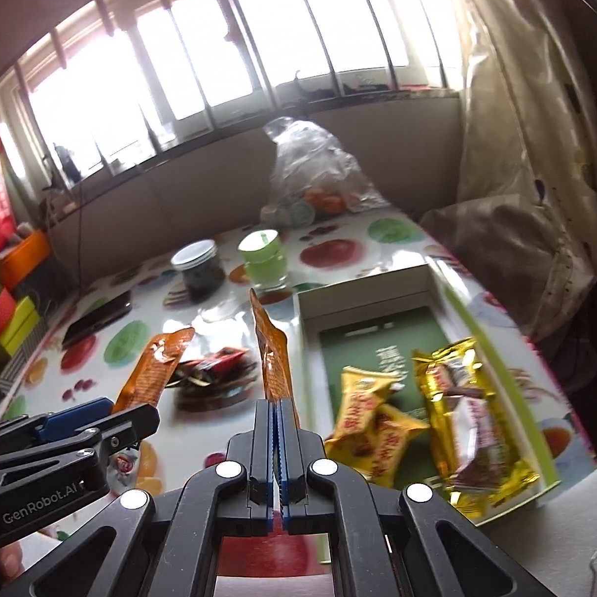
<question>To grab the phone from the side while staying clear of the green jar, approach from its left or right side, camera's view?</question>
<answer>left</answer>
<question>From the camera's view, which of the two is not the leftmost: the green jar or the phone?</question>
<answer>the green jar</answer>
